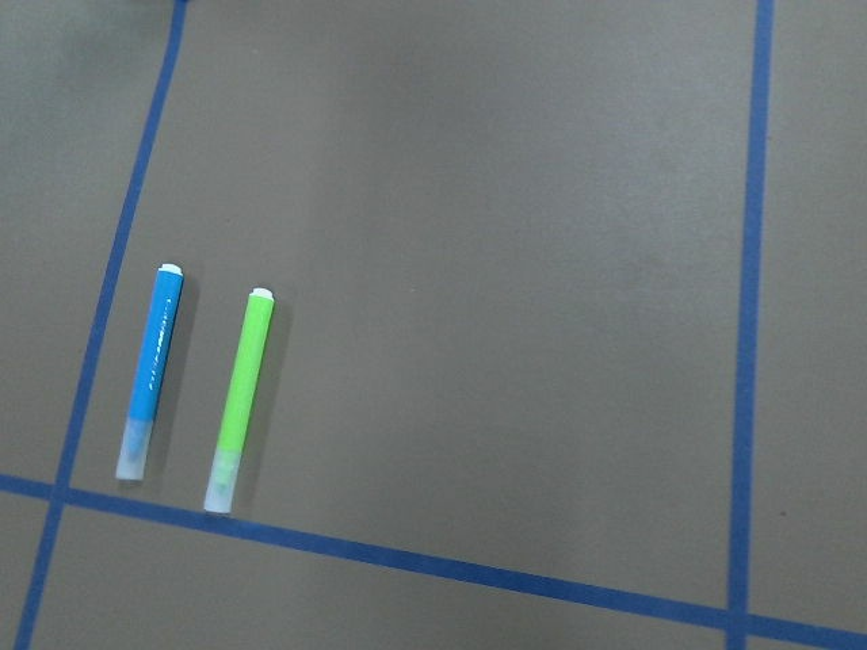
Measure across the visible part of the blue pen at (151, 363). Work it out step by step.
True span ≈ 13.5 cm
Edge pixels: (128, 479), (172, 264)
Span in pixels = √((172 − 128)² + (479 − 264)²) = 219 px
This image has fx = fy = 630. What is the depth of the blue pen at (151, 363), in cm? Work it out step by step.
Distance = focal length × true span ÷ span in pixels = 630 × 13.5 ÷ 219 = 38.8 cm
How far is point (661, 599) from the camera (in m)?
0.326
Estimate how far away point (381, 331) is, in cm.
38.2
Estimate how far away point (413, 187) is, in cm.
40.1
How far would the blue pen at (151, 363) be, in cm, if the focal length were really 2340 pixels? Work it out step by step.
Distance = focal length × true span ÷ span in pixels = 2340 × 13.5 ÷ 219 = 144.2 cm
